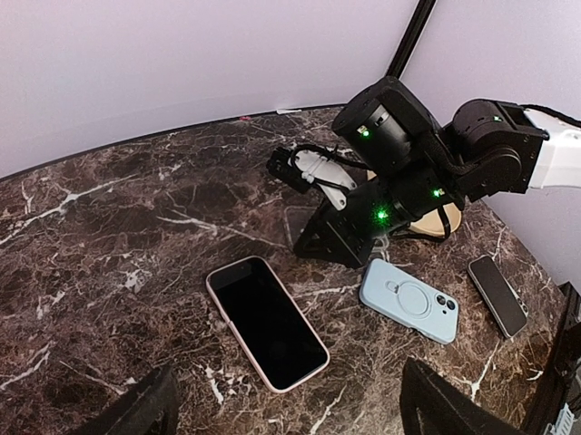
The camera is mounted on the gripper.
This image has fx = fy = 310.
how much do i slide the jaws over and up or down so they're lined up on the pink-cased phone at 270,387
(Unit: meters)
0.015 left and 0.171 down
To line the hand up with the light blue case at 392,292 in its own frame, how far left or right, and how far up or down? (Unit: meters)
0.137 right and 0.153 down
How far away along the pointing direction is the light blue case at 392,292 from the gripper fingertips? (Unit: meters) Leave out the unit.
0.246
